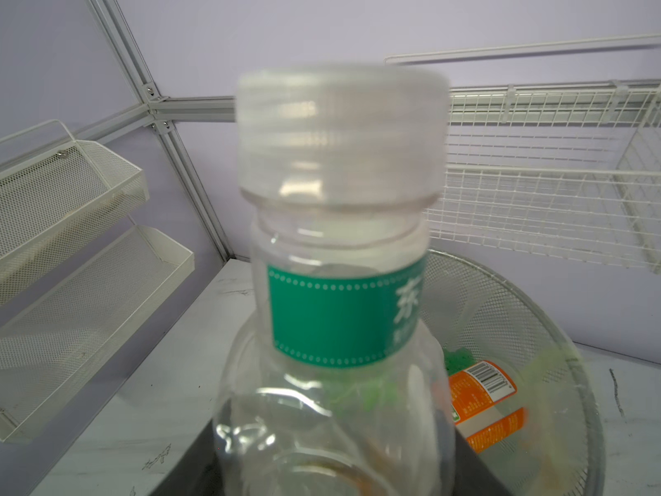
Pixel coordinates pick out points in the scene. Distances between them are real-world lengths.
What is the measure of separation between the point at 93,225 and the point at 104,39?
0.332m

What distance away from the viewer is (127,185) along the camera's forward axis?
409 mm

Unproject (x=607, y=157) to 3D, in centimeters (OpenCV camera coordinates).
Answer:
(31.9, -9.8, 32.5)

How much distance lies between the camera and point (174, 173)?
2.135ft

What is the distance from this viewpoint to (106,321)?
0.531 meters

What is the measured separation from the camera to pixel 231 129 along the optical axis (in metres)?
0.534

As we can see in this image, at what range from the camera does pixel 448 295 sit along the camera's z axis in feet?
1.084

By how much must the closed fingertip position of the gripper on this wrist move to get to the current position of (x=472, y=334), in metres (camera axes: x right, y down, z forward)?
(0.163, 0.043, 0.225)

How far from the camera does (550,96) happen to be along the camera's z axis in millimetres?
303

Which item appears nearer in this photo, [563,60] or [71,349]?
[563,60]

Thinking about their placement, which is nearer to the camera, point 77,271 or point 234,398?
point 234,398

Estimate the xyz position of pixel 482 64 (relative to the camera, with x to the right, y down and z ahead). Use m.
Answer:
(0.174, -0.196, 0.317)

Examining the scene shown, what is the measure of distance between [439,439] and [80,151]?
0.618 metres

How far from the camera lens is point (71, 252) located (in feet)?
1.256

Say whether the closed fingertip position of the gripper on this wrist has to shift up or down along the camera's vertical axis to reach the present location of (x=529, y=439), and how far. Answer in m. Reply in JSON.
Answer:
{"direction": "down", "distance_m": 0.096}

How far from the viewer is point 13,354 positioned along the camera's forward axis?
421 millimetres

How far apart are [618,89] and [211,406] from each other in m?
0.698

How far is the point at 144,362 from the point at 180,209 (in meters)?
0.332

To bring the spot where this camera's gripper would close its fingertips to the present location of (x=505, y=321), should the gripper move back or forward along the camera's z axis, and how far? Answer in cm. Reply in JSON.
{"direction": "forward", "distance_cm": 17.9}

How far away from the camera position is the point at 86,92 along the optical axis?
469mm

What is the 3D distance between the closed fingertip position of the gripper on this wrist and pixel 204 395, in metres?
0.541

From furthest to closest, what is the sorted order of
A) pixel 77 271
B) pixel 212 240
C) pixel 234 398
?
pixel 212 240, pixel 77 271, pixel 234 398

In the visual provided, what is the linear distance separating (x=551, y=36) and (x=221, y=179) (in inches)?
23.72

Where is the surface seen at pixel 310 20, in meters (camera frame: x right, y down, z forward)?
(-0.027, -0.278, 0.359)

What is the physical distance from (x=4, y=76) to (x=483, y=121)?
662 mm

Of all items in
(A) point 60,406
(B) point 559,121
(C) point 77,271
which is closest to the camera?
(B) point 559,121

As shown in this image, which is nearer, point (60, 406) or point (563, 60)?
point (563, 60)
